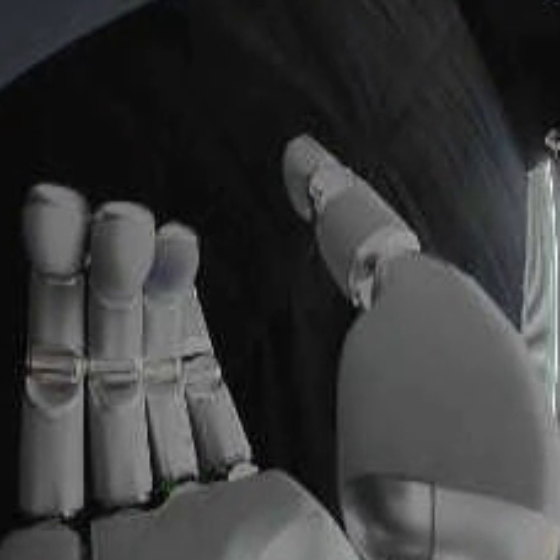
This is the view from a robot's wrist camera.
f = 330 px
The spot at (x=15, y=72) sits 0.206 metres from the camera.
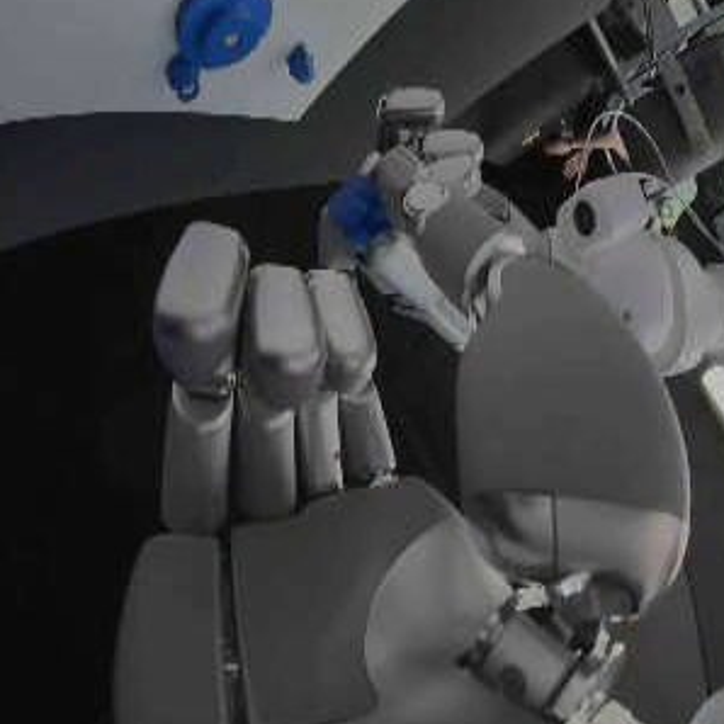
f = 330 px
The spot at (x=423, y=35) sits 0.284 metres from the camera.
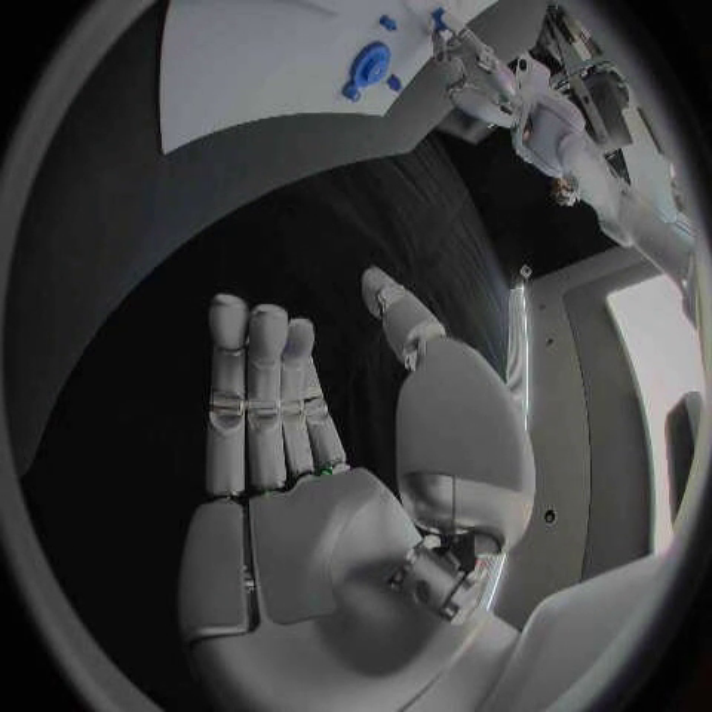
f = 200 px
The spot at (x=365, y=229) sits 0.910 metres from the camera.
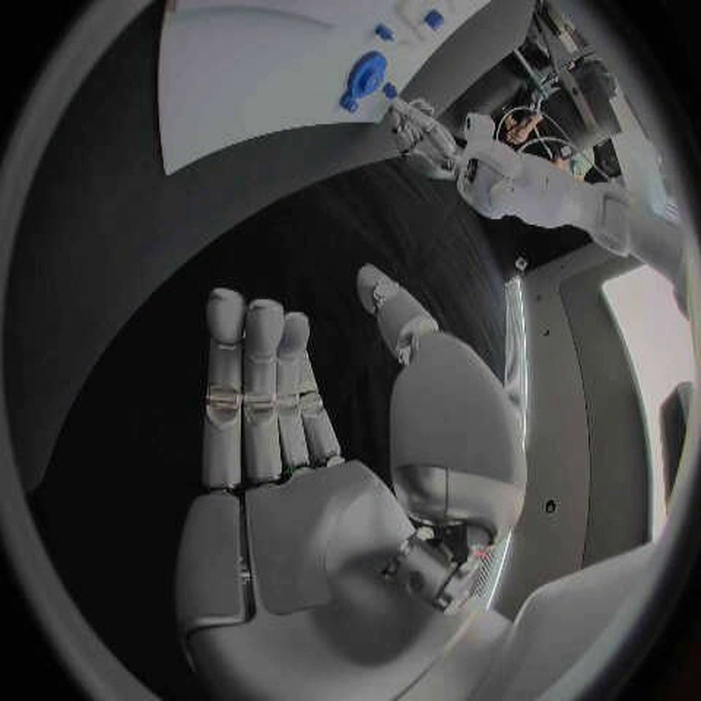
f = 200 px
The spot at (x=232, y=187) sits 0.196 metres from the camera.
